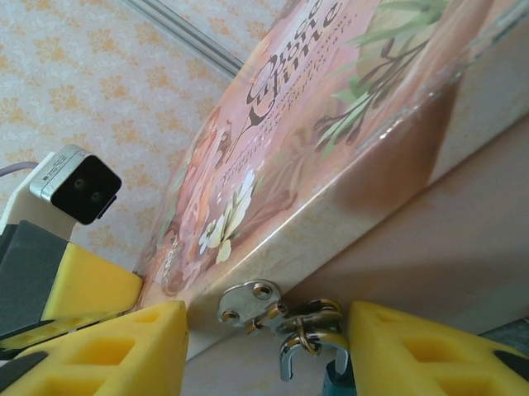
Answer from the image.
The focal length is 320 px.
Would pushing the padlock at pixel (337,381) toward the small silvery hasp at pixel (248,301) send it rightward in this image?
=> no
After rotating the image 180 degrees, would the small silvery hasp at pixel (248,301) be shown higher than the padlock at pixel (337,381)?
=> no
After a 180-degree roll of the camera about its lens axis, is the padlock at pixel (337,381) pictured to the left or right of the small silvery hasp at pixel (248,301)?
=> left
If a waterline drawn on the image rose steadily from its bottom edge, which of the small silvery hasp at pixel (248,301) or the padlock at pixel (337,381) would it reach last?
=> the small silvery hasp
